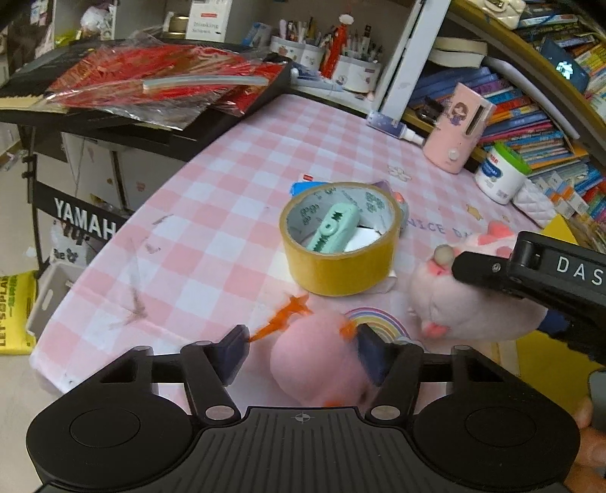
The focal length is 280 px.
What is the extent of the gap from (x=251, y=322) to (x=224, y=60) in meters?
0.439

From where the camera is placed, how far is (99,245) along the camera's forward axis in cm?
82.3

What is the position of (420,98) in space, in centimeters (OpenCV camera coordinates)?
(25.4, -35.8, 50.9)

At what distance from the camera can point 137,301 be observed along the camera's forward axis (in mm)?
172

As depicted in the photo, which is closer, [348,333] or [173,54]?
[348,333]

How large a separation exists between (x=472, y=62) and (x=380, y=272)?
1.738 ft

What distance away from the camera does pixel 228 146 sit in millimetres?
318

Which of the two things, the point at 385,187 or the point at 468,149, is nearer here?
the point at 385,187

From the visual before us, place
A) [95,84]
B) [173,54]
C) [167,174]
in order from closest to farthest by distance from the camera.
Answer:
[95,84] → [173,54] → [167,174]

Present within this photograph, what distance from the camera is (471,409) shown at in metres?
0.055

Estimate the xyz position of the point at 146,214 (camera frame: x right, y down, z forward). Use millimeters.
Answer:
(-140, -42, 221)

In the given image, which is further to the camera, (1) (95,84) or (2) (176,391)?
(1) (95,84)

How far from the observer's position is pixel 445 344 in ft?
0.702

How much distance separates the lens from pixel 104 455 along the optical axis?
0.037 meters

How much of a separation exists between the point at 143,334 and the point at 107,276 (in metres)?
0.058

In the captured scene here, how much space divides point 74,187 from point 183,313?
134.7 centimetres

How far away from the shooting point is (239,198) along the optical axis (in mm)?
263

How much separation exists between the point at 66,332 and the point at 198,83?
0.318 m

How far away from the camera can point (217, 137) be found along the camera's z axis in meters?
0.330

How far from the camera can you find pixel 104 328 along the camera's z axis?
15.2cm

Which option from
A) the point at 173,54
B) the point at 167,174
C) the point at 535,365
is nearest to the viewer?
the point at 535,365

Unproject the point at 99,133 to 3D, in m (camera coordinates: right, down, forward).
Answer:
(-0.304, -0.190, 0.305)

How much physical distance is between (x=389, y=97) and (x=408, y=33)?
152 millimetres
